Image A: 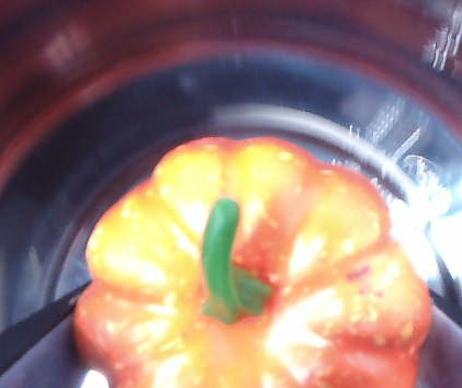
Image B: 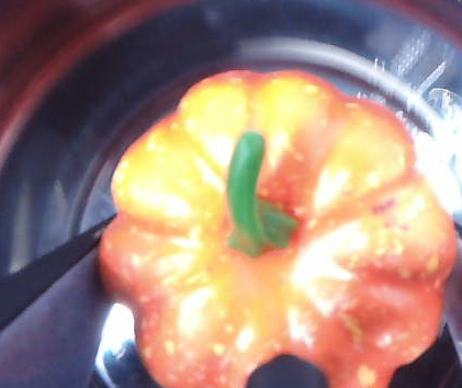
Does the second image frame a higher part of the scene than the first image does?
No.
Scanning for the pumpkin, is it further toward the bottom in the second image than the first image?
No.
